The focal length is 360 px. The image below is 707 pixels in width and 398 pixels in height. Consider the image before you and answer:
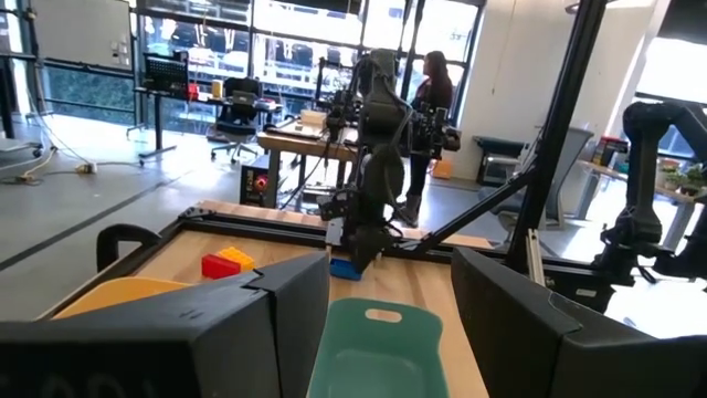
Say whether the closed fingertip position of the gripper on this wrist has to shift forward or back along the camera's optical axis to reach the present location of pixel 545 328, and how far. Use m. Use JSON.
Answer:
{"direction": "back", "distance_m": 0.049}

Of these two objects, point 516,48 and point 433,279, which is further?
point 516,48

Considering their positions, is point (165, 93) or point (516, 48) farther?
point (516, 48)

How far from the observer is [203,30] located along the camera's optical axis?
4.116 meters

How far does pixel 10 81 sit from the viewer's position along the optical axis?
327.9 centimetres

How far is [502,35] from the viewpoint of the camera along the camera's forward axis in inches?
169.44

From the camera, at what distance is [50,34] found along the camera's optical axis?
384.7cm

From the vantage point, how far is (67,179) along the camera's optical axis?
3010 mm

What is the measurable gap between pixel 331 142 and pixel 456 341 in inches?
62.81

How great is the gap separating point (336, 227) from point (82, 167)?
11.346 feet

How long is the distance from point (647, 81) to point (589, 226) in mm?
2064

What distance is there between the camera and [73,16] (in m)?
3.823

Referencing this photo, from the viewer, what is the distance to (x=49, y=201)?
258.7cm

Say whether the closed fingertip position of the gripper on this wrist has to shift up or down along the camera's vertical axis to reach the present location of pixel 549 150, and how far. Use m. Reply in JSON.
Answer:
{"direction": "up", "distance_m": 0.123}

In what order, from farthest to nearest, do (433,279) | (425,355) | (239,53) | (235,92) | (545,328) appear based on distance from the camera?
(239,53) → (235,92) → (433,279) → (425,355) → (545,328)

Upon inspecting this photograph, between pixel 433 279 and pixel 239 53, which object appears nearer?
pixel 433 279

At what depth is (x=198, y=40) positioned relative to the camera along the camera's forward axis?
4.144 metres

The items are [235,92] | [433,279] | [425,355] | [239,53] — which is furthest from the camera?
[239,53]

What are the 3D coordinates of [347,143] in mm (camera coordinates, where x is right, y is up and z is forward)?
(-56, 336, 2036)

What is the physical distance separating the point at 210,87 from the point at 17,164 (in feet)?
5.865

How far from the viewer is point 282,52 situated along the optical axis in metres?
4.256

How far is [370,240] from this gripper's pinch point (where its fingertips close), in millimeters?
434

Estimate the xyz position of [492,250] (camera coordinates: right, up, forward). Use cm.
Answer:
(31.6, -11.3, 83.6)

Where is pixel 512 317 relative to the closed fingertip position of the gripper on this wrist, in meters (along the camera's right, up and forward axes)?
(0.021, -0.004, -0.039)

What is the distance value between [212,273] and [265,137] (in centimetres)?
146.6

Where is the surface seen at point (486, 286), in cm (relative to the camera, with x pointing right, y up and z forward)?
(2.9, -1.9, 8.1)

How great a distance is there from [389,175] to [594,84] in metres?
4.446
